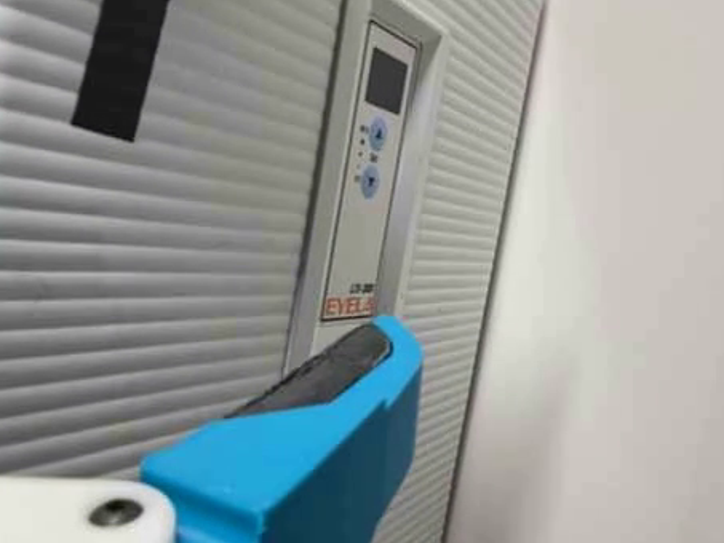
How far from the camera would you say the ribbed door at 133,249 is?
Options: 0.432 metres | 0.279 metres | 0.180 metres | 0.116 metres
0.180 metres
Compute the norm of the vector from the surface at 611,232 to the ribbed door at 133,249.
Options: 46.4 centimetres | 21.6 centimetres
21.6 centimetres
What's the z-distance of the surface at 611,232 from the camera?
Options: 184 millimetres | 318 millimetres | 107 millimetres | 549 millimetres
318 millimetres
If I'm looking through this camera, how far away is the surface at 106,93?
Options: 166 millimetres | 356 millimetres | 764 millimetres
166 millimetres
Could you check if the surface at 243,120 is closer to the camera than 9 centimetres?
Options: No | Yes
No
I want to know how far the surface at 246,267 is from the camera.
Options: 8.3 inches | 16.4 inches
8.3 inches
